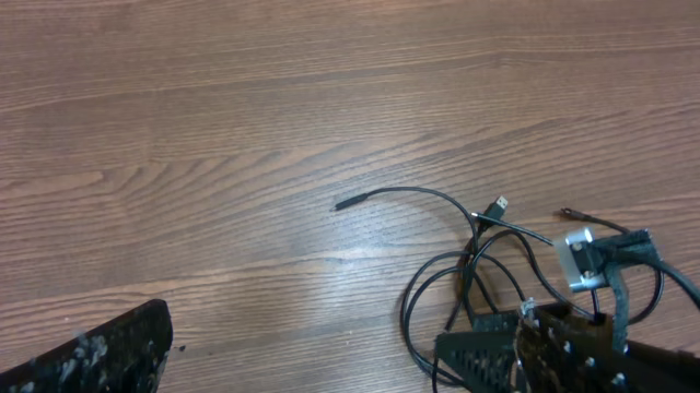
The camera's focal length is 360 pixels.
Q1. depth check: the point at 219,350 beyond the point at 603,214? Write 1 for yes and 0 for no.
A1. 0

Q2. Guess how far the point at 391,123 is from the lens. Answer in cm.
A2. 42.3 cm

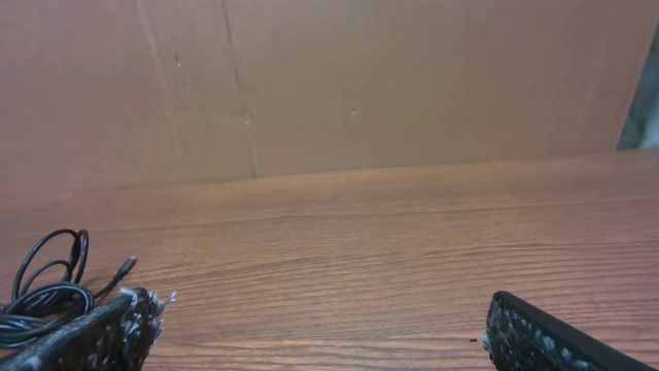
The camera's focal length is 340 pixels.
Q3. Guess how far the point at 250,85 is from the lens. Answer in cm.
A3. 58.3 cm

